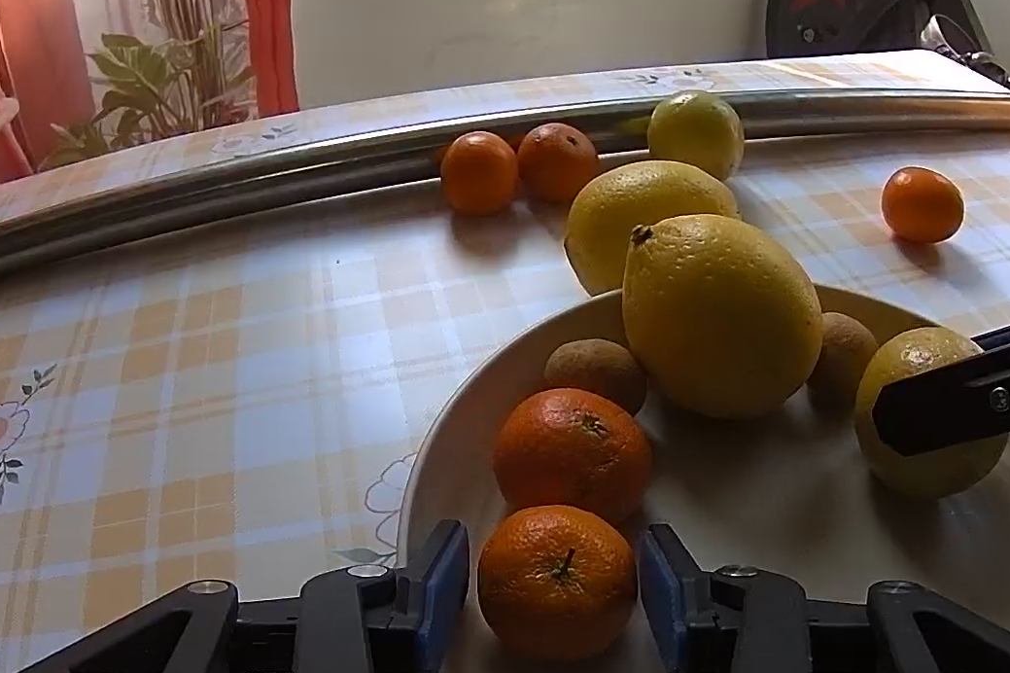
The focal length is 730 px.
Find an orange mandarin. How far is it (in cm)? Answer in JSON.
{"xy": [556, 583], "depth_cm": 14.4}
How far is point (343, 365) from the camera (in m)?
0.249
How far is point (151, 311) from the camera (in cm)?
27.2
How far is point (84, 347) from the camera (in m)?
0.254
